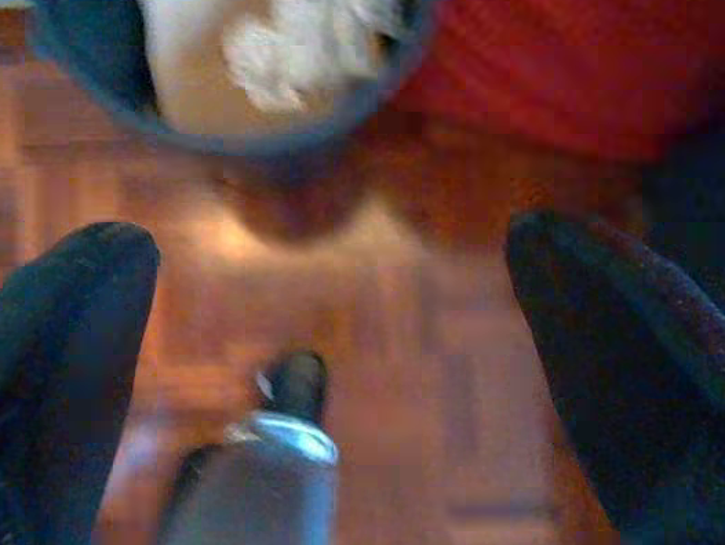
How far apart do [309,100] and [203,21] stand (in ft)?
0.395

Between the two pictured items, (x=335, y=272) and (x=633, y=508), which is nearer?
(x=633, y=508)

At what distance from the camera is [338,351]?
0.646 meters

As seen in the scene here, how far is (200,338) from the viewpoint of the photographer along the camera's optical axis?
2.110ft

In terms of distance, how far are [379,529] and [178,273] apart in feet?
1.235

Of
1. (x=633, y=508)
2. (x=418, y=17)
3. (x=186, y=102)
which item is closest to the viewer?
(x=633, y=508)

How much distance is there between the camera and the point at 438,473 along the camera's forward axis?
63.8 cm

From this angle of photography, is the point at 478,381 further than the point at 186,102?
Yes

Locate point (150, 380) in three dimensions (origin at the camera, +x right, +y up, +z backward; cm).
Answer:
(-24.9, -12.6, -63.8)

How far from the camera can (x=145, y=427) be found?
635mm

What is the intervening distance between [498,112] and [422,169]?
0.376ft

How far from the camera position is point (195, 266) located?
649 mm

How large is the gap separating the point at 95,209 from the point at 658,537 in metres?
0.693

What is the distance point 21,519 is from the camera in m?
0.058

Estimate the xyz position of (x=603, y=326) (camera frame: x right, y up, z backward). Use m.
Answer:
(0.032, -0.007, -0.076)

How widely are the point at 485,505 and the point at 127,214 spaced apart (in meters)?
0.540

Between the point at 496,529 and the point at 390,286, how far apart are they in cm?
30.3

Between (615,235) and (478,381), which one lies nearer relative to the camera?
(615,235)

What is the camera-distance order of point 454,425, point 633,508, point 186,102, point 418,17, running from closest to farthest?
1. point 633,508
2. point 418,17
3. point 186,102
4. point 454,425

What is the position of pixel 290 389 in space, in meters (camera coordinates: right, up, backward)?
(-0.074, -0.119, -0.562)

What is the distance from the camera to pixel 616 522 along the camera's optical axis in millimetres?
75

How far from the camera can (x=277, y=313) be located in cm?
64.7

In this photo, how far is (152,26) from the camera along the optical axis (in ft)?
1.639
